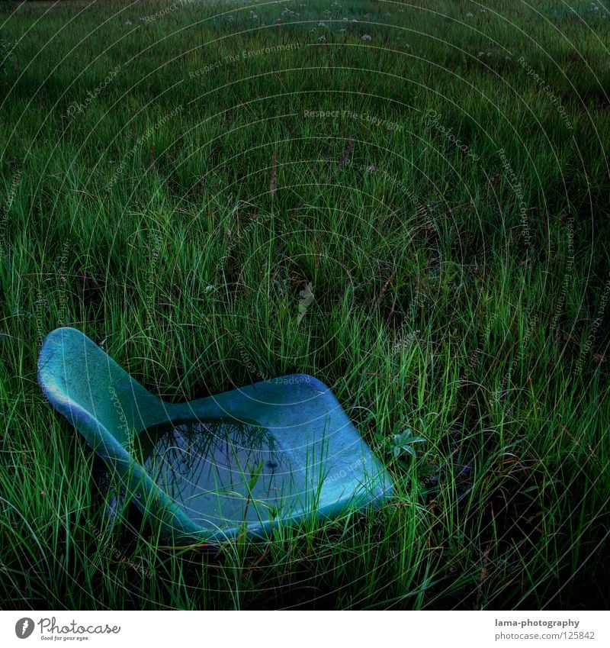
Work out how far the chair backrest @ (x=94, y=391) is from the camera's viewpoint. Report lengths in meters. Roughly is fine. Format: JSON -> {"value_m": 1.8}
